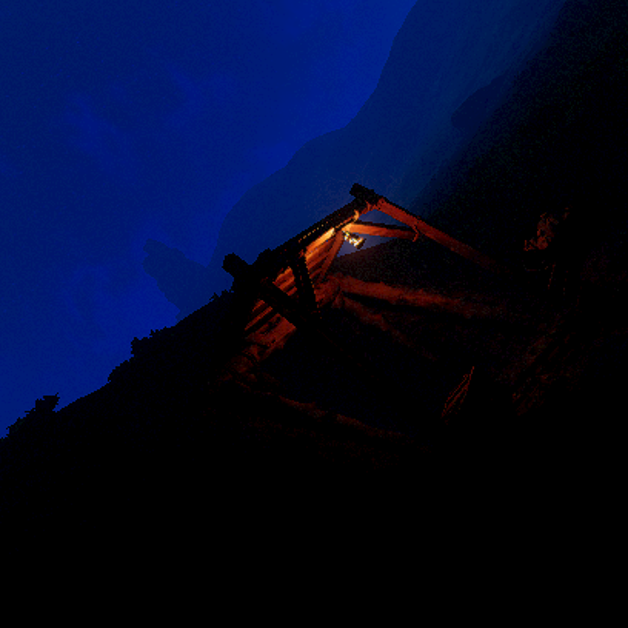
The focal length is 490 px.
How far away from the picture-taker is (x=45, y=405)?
1172 cm

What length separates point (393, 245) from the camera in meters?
15.7

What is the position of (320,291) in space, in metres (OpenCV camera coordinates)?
(0.09, -0.54, 11.39)

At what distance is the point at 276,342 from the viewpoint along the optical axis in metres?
9.63

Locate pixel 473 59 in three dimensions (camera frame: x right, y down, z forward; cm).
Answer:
(2317, -3801, 7387)

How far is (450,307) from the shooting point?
433 inches

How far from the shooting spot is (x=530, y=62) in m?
35.2

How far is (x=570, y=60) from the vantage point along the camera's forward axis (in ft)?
67.2

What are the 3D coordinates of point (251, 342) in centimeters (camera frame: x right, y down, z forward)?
(-124, 52, 932)

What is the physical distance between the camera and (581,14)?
25.5 metres

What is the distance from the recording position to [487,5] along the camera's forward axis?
76.6m

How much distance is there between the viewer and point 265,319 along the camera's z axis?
9.77 meters

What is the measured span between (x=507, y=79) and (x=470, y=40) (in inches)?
1394
